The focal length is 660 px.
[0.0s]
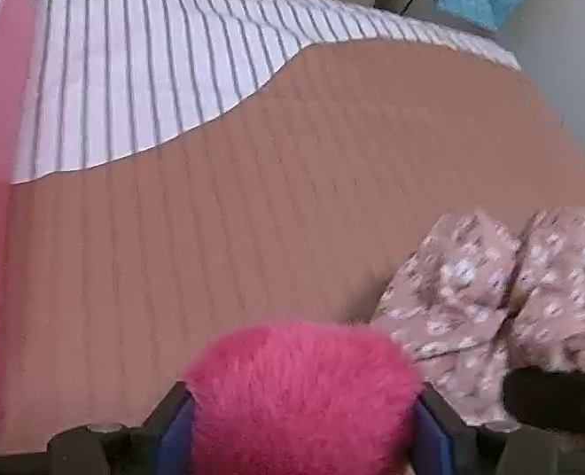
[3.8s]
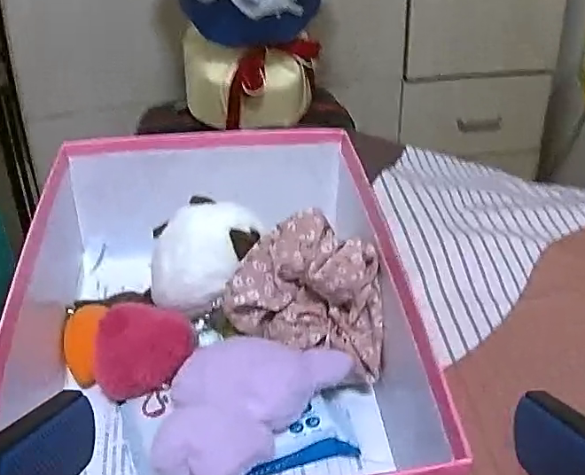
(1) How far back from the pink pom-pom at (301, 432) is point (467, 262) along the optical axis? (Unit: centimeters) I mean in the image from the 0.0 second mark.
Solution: 7.9 cm
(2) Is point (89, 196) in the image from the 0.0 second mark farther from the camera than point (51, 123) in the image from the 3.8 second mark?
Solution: No
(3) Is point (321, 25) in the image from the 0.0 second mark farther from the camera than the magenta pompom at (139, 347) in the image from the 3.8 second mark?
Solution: Yes
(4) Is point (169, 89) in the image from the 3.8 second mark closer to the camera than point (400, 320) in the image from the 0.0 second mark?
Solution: No
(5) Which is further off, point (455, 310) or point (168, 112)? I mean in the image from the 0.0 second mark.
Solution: Point (168, 112)
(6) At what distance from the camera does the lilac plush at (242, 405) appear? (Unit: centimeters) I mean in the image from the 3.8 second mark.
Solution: 33.4 cm
